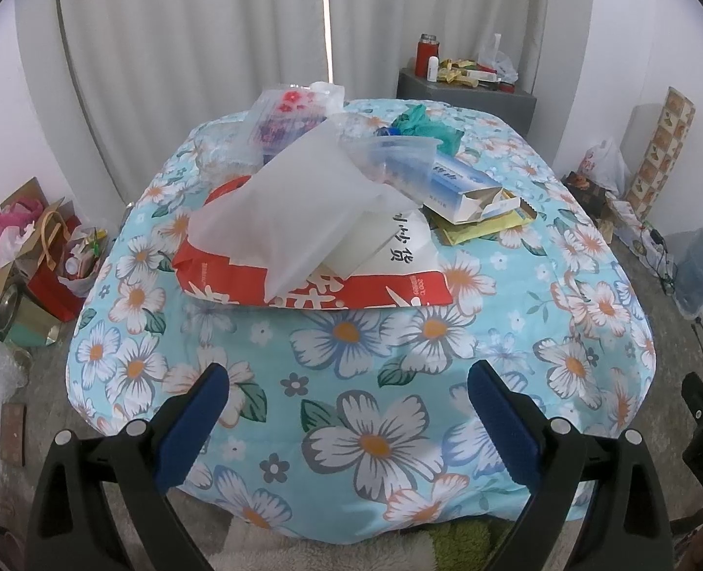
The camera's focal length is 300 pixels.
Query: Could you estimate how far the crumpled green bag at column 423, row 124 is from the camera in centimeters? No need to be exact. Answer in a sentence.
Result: In this image, the depth of the crumpled green bag at column 423, row 124 is roughly 32 cm.
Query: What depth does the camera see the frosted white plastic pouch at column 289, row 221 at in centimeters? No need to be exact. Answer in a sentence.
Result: From the lens, the frosted white plastic pouch at column 289, row 221 is about 17 cm away.
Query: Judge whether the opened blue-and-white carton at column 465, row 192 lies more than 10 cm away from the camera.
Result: yes
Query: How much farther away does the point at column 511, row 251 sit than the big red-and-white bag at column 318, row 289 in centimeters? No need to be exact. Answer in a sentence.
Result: In this image, the point at column 511, row 251 is behind the big red-and-white bag at column 318, row 289 by roughly 4 cm.
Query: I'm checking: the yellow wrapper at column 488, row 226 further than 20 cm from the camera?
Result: yes
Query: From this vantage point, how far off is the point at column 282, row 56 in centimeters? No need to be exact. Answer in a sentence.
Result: The picture puts the point at column 282, row 56 at a depth of 85 cm.
